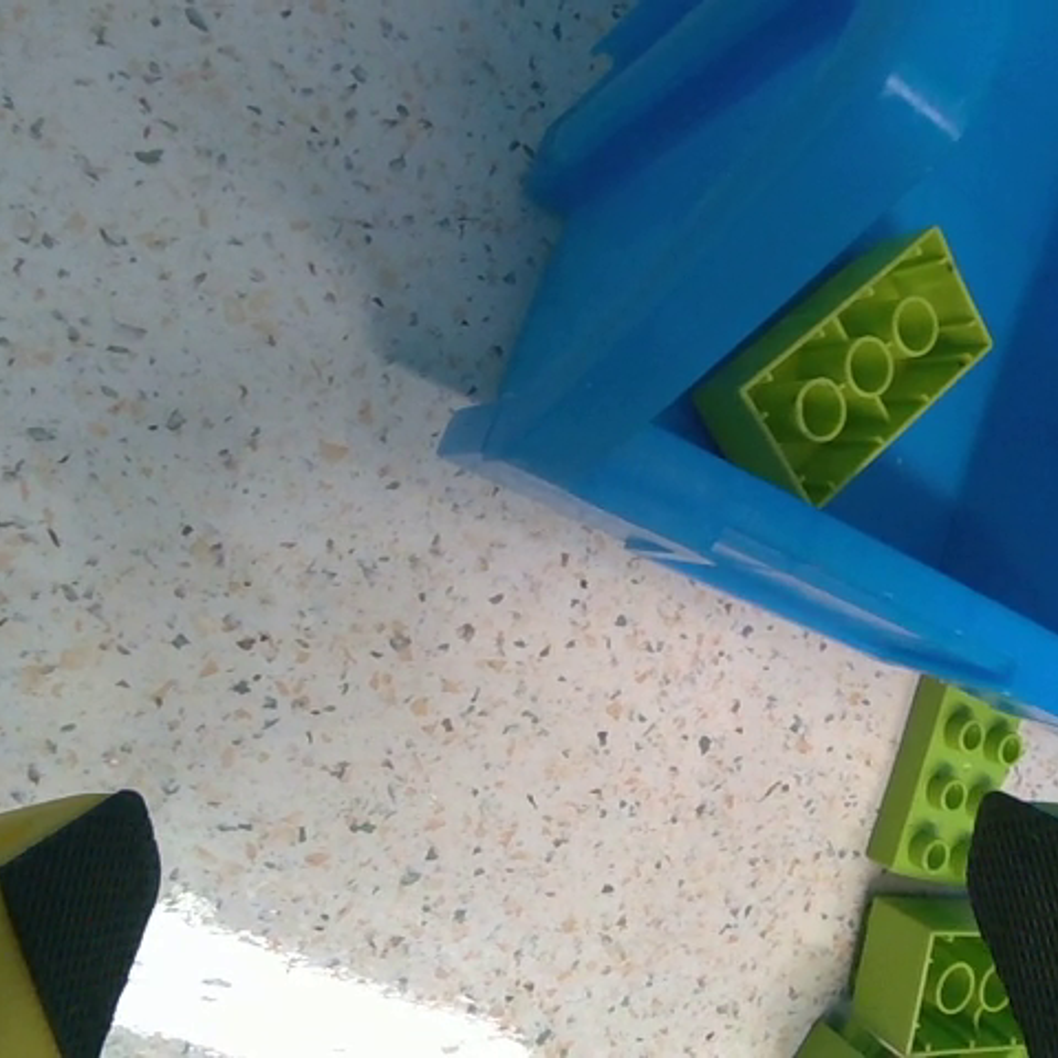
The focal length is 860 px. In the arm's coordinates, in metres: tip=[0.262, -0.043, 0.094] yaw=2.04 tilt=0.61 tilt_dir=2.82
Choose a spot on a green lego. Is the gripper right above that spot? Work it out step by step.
Green lego: pixel (818, 395)
Where the gripper would land: (373, 679)
Error right in the image ~ 0.089 m
Error up in the image ~ 0.057 m
Image right, in the arm's axes = (cos(yaw), sin(yaw)) = (cos(2.04), sin(2.04)) = (-0.452, 0.892)
Image up, in the arm's axes = (-sin(yaw), cos(yaw)) = (-0.892, -0.452)
Move = error right * image right + error up * image up = 0.089 * (-0.452, 0.892) + 0.057 * (-0.892, -0.452) = (-0.091, 0.054) m
Target = tip + move = (0.262, -0.043) + (-0.091, 0.054) = (0.171, 0.011) m
Length of the move = sqrt((-0.091)**2 + 0.054**2) = 0.106 m
Lined up (within 0.02 m)? 0.106 >= 0.02, so no
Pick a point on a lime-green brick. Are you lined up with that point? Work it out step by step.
Lime-green brick: pixel (931, 992)
Where the gripper would land: (373, 679)
Error right in the image ~ 0.133 m
Error up in the image ~ -0.089 m
Image right, in the arm's axes = (cos(yaw), sin(yaw)) = (cos(2.04), sin(2.04)) = (-0.452, 0.892)
Image up, in the arm's axes = (-sin(yaw), cos(yaw)) = (-0.892, -0.452)
Move = error right * image right + error up * image up = 0.133 * (-0.452, 0.892) + (-0.089) * (-0.892, -0.452) = (0.019, 0.159) m
Target = tip + move = (0.262, -0.043) + (0.019, 0.159) = (0.281, 0.116) m
Length of the move = sqrt(0.019**2 + 0.159**2) = 0.160 m
Lined up (within 0.02 m)? 0.160 >= 0.02, so no
